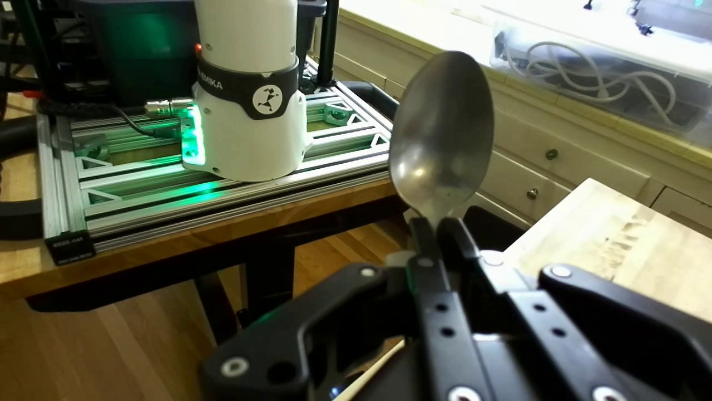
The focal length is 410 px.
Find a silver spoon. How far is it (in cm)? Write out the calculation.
Position in the image: (443, 123)
Opposite edges: (392, 130), (491, 149)
Apparent span = sqrt((491 - 392)^2 + (149 - 130)^2) = 101 px
Physical span ≈ 4.2 cm
Distance from the camera = focal length * physical span / apparent span = 410 * 4.2 / 101 = 17.0 cm
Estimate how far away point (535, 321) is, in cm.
9.2
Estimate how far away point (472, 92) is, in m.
0.164
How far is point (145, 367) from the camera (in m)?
1.297
